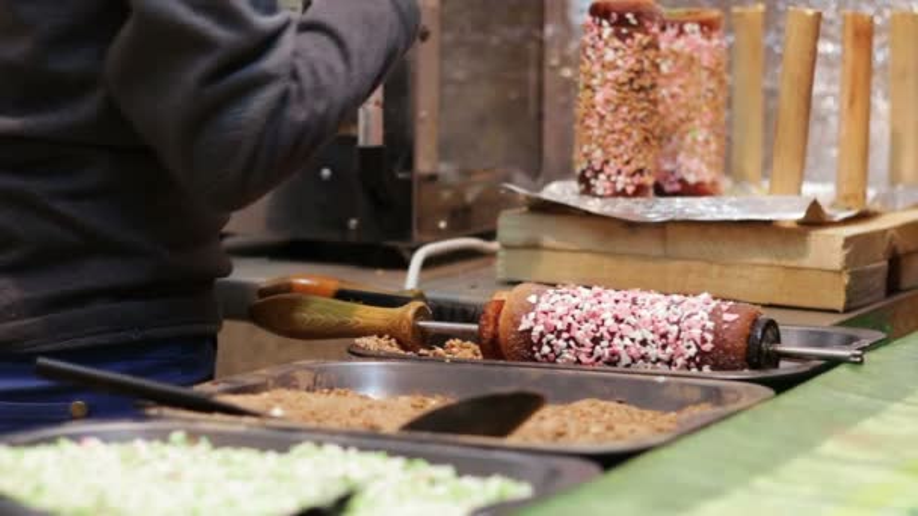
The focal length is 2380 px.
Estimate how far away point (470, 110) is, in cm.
330.5
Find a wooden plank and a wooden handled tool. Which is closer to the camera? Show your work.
Wooden plank: at (699, 278), depth ≈ 263.1 cm
Wooden handled tool: at (420, 326), depth ≈ 214.4 cm
Comparison: 214.4 < 263.1
Answer: wooden handled tool
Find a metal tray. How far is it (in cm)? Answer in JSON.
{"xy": [506, 379], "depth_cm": 198.5}
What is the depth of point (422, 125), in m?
3.02
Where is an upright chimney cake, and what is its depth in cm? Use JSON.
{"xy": [692, 103], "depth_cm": 279.3}
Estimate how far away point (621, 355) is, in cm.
205.7
